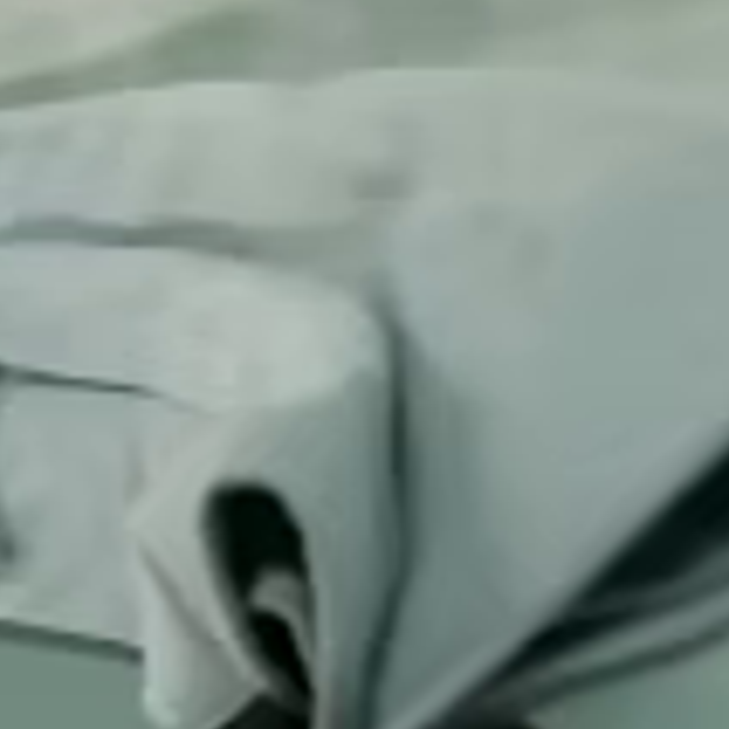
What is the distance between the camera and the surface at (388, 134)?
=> 15.9 inches.
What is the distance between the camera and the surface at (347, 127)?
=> 16.2 inches.
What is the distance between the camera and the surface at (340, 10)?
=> 16.3 inches.
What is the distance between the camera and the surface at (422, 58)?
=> 15.7 inches.
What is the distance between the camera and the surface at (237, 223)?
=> 17.0 inches.
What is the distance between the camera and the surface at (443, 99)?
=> 15.5 inches.
